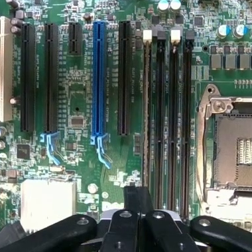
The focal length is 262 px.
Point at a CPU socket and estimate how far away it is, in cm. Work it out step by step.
Pixel: (248, 152)
Edges: (248, 217), (250, 97)
Size in the image = sqrt((250 - 248)^2 + (217 - 97)^2) = 120 px
Real size ≈ 8.9 cm
Depth = focal length * real size / size in the image = 262 * 8.9 / 120 = 19.4 cm
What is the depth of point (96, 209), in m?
0.217
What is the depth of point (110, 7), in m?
0.215
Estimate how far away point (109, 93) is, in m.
0.215
